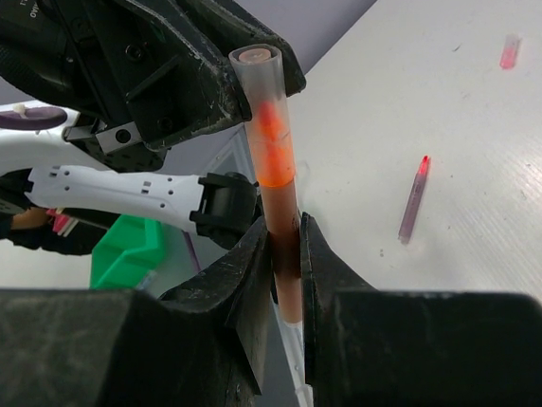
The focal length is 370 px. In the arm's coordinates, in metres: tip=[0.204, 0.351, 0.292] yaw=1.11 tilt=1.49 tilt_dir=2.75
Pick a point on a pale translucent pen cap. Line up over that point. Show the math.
Pale translucent pen cap: pixel (266, 113)
Going straight down, the gripper lands at: (509, 332)
Offset right in the image ≈ 0.041 m (measured in the arm's xy plane; from this camera angle, the point appears left of the landing spot)
Offset up in the image ≈ -0.002 m
Image right, in the arm's axes = (cos(yaw), sin(yaw)) = (cos(1.11), sin(1.11)) = (0.445, 0.896)
Image up, in the arm's axes = (-sin(yaw), cos(yaw)) = (-0.896, 0.445)
Move = offset right · image right + offset up · image up = 0.041 · (0.445, 0.896) + (-0.002) · (-0.896, 0.445) = (0.020, 0.036) m
Goal = tip + move = (0.204, 0.351) + (0.020, 0.036) = (0.224, 0.387) m
Length of the move = √(0.020² + 0.036²) = 0.041 m
Lined up before the move (within 0.02 m)? 0.041 ≥ 0.02, so no
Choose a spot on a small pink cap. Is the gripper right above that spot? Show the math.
Small pink cap: pixel (510, 50)
Going straight down, the gripper lands at: (509, 332)
Offset right in the image ≈ 0.090 m
Offset up in the image ≈ 0.294 m
Image right, in the arm's axes = (cos(yaw), sin(yaw)) = (cos(1.11), sin(1.11)) = (0.445, 0.896)
Image up, in the arm's axes = (-sin(yaw), cos(yaw)) = (-0.896, 0.445)
Move = offset right · image right + offset up · image up = 0.090 · (0.445, 0.896) + 0.294 · (-0.896, 0.445) = (-0.223, 0.211) m
Goal = tip + move = (0.204, 0.351) + (-0.223, 0.211) = (-0.019, 0.562) m
Length of the move = √((-0.223)² + 0.211²) = 0.307 m
Lined up (within 0.02 m)? 0.307 ≥ 0.02, so no
